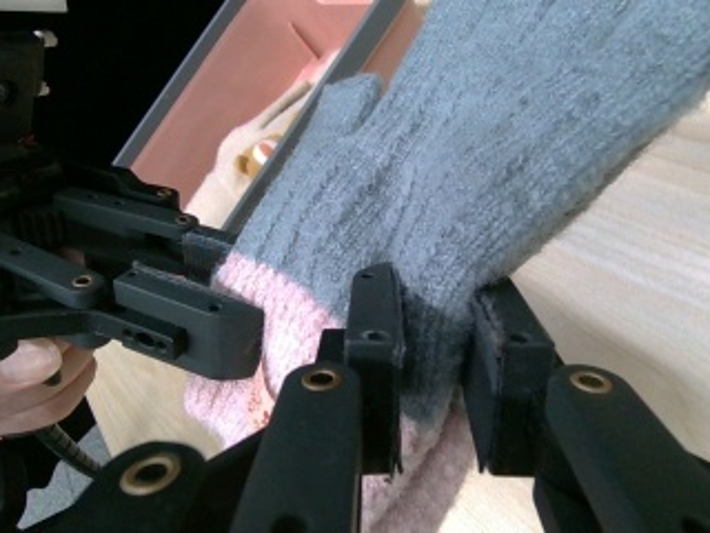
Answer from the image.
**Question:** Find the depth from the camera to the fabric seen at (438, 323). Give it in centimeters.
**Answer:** 8.9 centimeters

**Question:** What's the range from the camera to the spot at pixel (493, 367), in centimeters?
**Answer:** 7.1 centimeters

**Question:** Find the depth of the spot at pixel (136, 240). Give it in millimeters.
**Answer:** 175 millimeters

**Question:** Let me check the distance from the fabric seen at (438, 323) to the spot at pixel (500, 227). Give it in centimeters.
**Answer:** 2.1 centimeters

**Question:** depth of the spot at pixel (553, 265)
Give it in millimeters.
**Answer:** 240 millimeters

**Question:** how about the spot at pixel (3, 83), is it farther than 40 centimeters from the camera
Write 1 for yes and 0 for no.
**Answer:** 0

